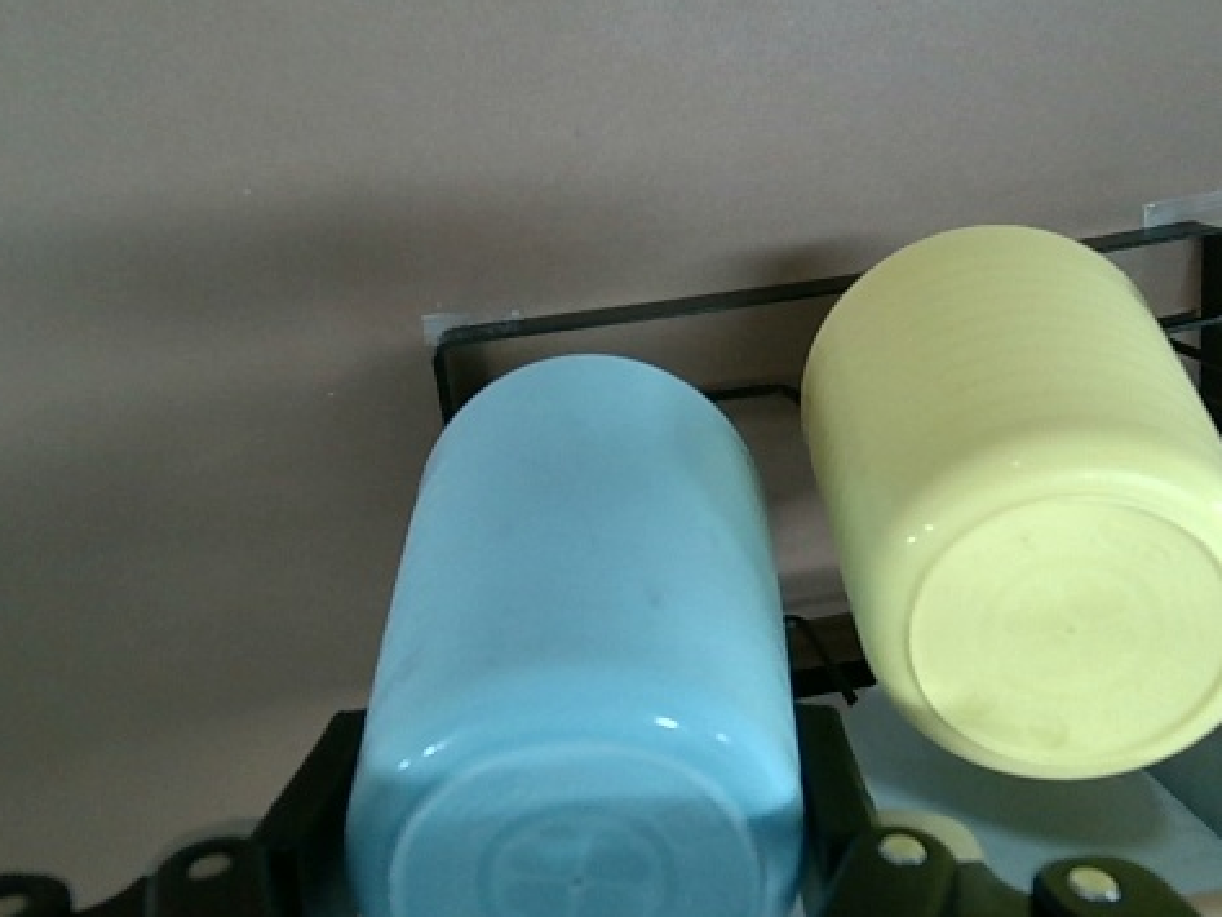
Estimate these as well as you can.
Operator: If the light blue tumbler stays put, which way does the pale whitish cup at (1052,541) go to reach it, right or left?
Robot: Left.
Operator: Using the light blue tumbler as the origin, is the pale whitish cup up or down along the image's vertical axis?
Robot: Up.
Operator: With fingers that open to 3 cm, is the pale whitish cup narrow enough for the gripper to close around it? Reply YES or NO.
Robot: NO.
